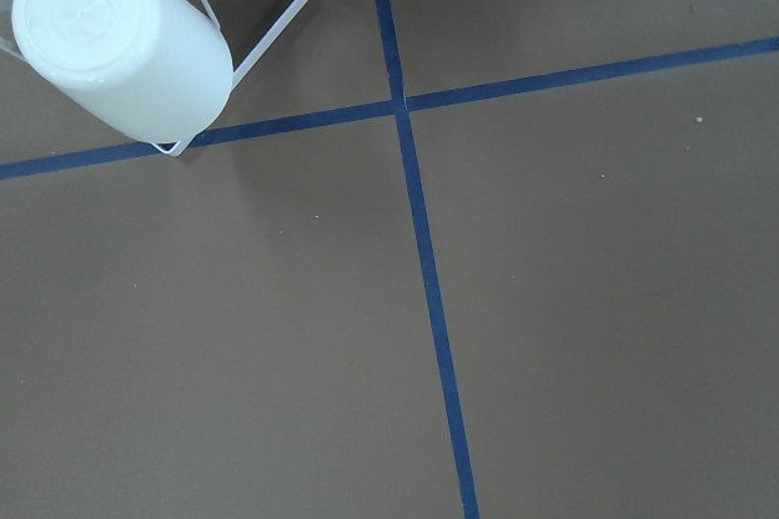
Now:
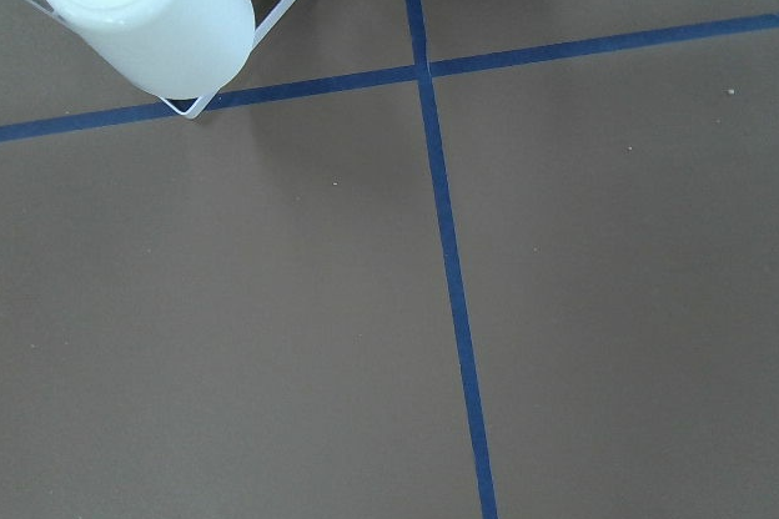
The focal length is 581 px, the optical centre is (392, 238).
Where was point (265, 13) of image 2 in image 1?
[244, 53]
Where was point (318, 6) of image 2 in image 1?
[298, 45]
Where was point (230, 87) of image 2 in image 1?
[212, 126]
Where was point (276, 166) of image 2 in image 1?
[259, 200]
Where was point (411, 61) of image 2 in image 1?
[388, 96]
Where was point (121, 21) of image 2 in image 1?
[100, 80]
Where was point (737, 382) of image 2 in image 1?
[713, 401]
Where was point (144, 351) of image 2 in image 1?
[132, 384]
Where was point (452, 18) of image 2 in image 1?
[427, 54]
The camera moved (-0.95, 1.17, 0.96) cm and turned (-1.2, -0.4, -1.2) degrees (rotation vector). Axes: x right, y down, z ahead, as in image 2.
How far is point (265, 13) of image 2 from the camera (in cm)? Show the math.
Same point in image 1: (244, 53)
Lens distortion: small
Corrected for the turn = (244, 53) rotated by (1.2, 0.4, 1.2) degrees = (251, 37)
Parallax in y = 37 − 13 = 24 px
Pixels from centre = 37 − 238 = -201 px
Depth = (focal length × move down − pixels from centre × move ahead) ÷ parallax = (581 × 1.17 − (-201) × 0.96) ÷ 24 = (679.77 − (-192.96)) ÷ 24 = 872.73 ÷ 24 = 36.4 cm
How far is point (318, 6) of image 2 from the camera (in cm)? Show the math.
Same point in image 1: (298, 45)
Lens distortion: small
Corrected for the turn = (298, 45) rotated by (1.2, 0.4, 1.2) degrees = (306, 30)
Parallax in y = 30 − 6 = 24 px
Pixels from centre = 30 − 238 = -208 px
Depth = (focal length × move down − pixels from centre × move ahead) ÷ parallax = (581 × 1.17 − (-208) × 0.96) ÷ 24 = (679.77 − (-199.68)) ÷ 24 = 879.45 ÷ 24 = 36.6 cm
